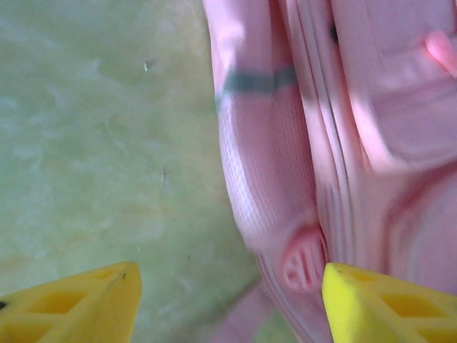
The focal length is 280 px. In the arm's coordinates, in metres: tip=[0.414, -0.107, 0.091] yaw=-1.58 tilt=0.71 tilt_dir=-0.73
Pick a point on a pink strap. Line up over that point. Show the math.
Pink strap: pixel (240, 326)
Spot straight below the gripper: (167, 222)
Error right in the image ≈ 0.051 m
Error up in the image ≈ -0.075 m
Image right, in the arm's axes = (cos(yaw), sin(yaw)) = (cos(-1.58), sin(-1.58)) = (-0.009, -1.000)
Image up, in the arm's axes = (-sin(yaw), cos(yaw)) = (1.000, -0.009)
Move = error right × image right + error up × image up = 0.051 × (-0.009, -1.000) + (-0.075) × (1.000, -0.009) = (-0.075, -0.050) m
Target = tip + move = (0.414, -0.107) + (-0.075, -0.050) = (0.339, -0.157) m
Length of the move = √((-0.075)² + (-0.050)²) = 0.090 m
Already lined up (within 0.02 m)? 0.090 ≥ 0.02, so no
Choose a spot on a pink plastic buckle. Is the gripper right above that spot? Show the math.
Pink plastic buckle: pixel (305, 256)
Spot straight below the gripper: (167, 222)
Error right in the image ≈ 0.070 m
Error up in the image ≈ -0.019 m
Image right, in the arm's axes = (cos(yaw), sin(yaw)) = (cos(-1.58), sin(-1.58)) = (-0.009, -1.000)
Image up, in the arm's axes = (-sin(yaw), cos(yaw)) = (1.000, -0.009)
Move = error right × image right + error up × image up = 0.070 × (-0.009, -1.000) + (-0.019) × (1.000, -0.009) = (-0.020, -0.070) m
Target = tip + move = (0.414, -0.107) + (-0.020, -0.070) = (0.394, -0.177) m
Length of the move = √((-0.020)² + (-0.070)²) = 0.073 m
Lined up (within 0.02 m)? 0.073 ≥ 0.02, so no
